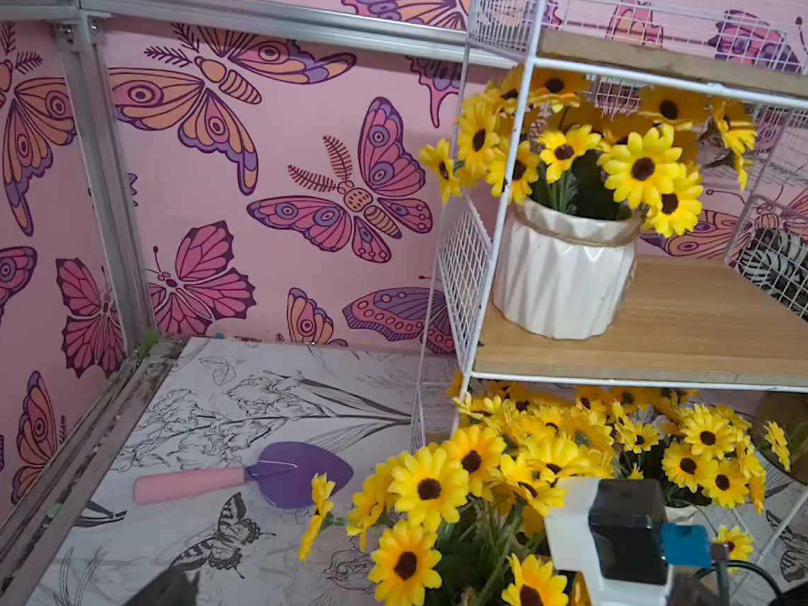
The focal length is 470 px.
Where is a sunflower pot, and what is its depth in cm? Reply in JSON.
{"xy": [566, 260], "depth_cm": 29.9}
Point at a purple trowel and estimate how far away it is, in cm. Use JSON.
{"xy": [285, 468], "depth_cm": 49.1}
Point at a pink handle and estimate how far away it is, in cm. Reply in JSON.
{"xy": [168, 486], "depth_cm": 46.5}
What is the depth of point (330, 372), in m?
0.667
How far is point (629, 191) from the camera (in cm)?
26.5
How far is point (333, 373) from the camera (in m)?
0.667
